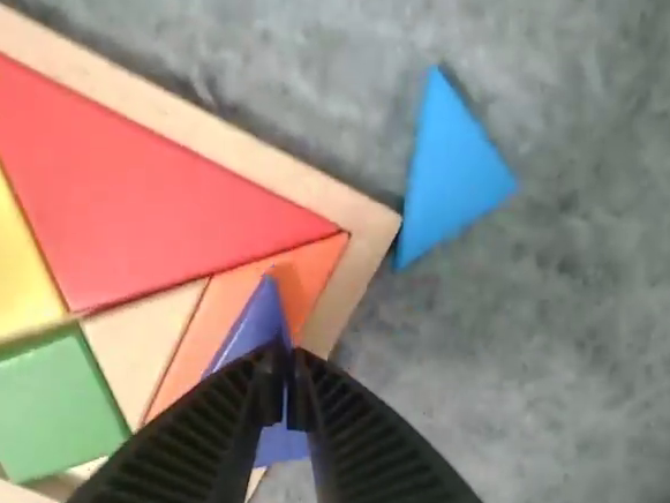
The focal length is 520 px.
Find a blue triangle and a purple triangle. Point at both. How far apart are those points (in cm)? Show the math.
Blue triangle: at (450, 173), depth ≈ 12.2 cm
Purple triangle: at (256, 320), depth ≈ 12.8 cm
Gap across the image ≈ 5.7 cm
Depth gap = 12.8 - 12.2 = 0.6 cm
Distance = √(gap across the image² + depth gap²) = √(5.7² + 0.6²) = 5.7 cm
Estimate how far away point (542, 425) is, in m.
0.149
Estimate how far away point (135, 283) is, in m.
0.128
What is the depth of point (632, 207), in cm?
13.1
